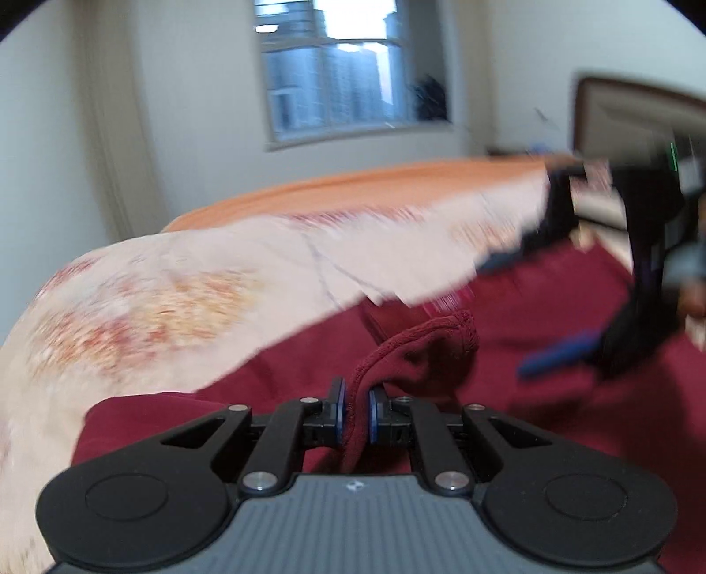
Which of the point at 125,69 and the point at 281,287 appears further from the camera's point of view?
the point at 125,69

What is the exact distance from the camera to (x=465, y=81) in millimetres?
2028

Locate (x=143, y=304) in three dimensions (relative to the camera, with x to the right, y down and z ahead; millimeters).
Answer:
(-230, -4, 305)

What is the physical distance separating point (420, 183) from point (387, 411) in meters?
1.064

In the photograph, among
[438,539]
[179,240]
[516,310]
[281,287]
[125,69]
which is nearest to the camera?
[438,539]

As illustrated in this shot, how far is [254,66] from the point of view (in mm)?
1761

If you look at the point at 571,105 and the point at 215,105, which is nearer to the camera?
the point at 571,105

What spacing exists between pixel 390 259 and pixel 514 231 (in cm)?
19.1

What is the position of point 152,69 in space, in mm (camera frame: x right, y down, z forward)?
(-1378, -1620, 1472)

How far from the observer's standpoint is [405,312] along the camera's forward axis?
286mm

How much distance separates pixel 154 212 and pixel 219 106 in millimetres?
854

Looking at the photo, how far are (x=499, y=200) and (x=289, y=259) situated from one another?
408 mm

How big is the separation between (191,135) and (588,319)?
7.828ft

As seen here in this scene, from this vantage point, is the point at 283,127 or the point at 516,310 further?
the point at 283,127

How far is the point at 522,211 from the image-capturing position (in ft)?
1.640

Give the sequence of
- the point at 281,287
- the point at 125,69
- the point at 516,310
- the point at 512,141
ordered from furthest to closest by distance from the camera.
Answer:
the point at 512,141, the point at 125,69, the point at 281,287, the point at 516,310

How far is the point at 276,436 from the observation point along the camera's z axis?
0.255 ft

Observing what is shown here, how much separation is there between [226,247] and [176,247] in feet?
0.260

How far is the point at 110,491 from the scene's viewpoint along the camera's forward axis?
0.046 metres

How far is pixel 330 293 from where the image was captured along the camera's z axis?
32.5 cm

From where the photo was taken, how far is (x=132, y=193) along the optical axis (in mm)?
1772

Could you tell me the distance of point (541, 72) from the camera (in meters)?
1.596

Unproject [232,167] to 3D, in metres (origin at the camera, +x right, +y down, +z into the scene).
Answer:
(-0.863, -0.992, 2.054)
